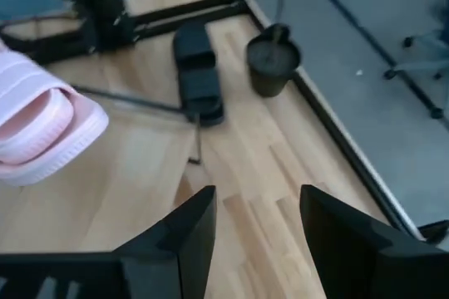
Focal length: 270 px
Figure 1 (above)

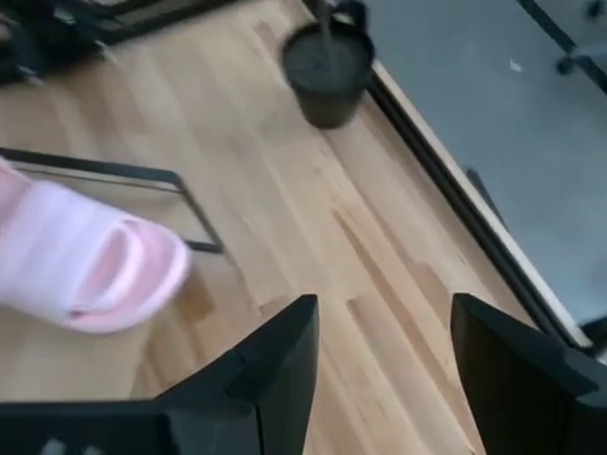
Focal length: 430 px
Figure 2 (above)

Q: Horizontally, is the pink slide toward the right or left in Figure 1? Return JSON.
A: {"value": "left"}
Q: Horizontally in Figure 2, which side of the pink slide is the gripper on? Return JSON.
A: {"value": "right"}
